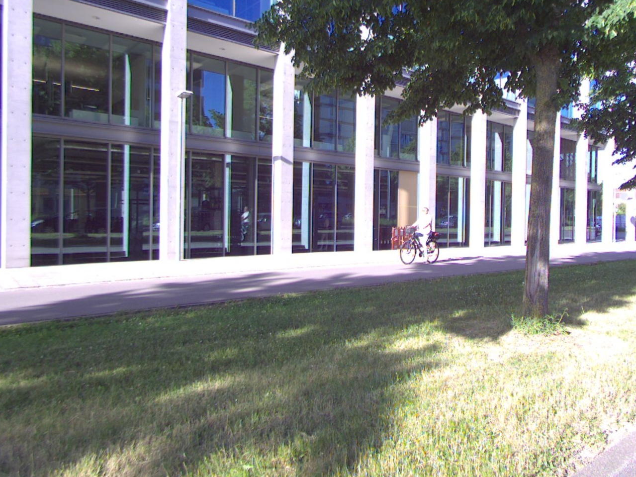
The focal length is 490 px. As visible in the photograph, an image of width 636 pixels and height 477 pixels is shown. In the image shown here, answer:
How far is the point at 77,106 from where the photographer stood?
26.3m

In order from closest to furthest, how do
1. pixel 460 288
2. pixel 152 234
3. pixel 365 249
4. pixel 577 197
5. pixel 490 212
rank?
pixel 460 288
pixel 152 234
pixel 365 249
pixel 490 212
pixel 577 197

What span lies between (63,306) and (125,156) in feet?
33.5

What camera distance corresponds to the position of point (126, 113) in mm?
16994

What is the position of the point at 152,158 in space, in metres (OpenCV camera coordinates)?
(-5.19, -2.44, 15.86)

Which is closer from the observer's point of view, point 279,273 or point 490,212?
point 279,273

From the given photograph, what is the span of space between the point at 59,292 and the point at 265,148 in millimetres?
10145

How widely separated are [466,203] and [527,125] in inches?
282

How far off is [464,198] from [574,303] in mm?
20813

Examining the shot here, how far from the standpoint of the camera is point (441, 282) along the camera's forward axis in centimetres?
1073

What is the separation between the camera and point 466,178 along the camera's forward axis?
2549 centimetres

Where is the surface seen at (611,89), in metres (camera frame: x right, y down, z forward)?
(8.15, -3.96, 13.02)

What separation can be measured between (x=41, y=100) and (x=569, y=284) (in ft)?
81.8

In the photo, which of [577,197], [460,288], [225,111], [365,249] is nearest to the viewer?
[460,288]

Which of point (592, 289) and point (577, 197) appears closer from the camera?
point (592, 289)

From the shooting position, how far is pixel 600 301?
8173mm

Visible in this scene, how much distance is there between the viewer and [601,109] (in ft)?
43.2

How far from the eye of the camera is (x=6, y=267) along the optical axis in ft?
38.6

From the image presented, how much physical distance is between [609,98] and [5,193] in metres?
15.4

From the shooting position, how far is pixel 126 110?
16.8 m

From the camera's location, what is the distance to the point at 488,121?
90.6ft

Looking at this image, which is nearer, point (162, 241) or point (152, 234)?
point (162, 241)

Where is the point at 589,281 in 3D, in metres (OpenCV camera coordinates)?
(6.12, 0.95, 10.83)
